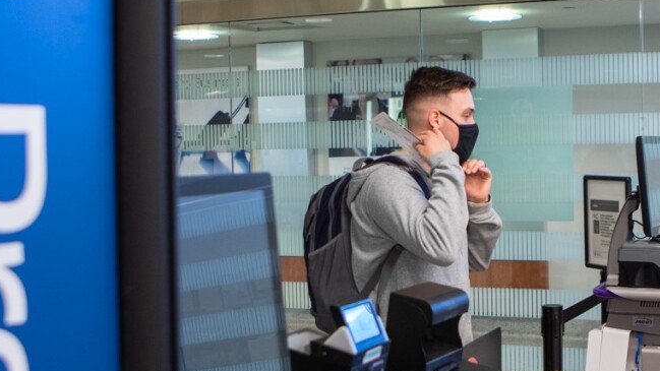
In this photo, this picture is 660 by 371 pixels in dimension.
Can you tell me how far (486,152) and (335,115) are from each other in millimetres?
998

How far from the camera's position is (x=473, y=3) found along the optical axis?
5758mm

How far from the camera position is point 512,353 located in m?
6.08

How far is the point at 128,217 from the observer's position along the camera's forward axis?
93cm

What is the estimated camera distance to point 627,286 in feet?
11.0

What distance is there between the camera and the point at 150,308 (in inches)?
37.1

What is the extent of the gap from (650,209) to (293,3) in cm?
338

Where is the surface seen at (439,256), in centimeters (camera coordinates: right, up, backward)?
(30, -19, -275)

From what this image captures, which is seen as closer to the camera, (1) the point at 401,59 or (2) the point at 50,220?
(2) the point at 50,220

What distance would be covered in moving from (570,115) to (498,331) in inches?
137

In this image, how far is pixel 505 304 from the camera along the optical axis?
5990 mm

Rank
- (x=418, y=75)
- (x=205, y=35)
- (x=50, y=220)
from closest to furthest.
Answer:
1. (x=50, y=220)
2. (x=418, y=75)
3. (x=205, y=35)

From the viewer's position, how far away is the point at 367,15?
19.9ft

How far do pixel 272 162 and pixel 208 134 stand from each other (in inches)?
19.6

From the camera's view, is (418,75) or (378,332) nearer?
(378,332)

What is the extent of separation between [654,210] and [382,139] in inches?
111

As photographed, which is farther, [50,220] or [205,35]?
[205,35]

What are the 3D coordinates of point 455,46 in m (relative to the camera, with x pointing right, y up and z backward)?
(0.75, 0.84, -5.94)

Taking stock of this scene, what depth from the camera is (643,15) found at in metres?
5.54

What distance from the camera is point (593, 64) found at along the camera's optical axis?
18.7 feet

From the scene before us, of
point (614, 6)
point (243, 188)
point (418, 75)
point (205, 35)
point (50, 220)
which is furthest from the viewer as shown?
point (205, 35)

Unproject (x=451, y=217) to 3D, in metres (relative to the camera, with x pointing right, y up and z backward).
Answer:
(0.34, -0.09, -2.76)

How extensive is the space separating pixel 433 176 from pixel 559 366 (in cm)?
69
